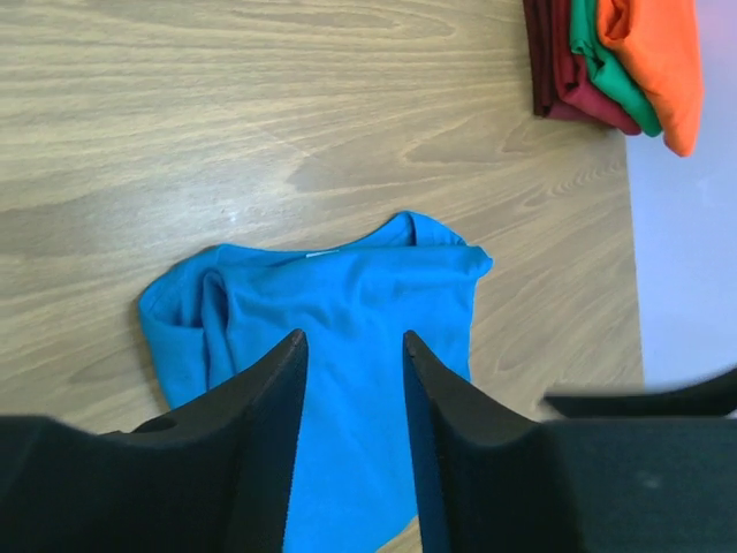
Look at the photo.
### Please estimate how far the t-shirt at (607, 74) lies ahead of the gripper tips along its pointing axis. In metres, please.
0.329 metres from the fingertips.

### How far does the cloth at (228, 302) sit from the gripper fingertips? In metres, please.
0.105 metres, roughly.

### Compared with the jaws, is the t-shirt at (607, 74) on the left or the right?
The t-shirt at (607, 74)? right.

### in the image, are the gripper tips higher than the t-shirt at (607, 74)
No.

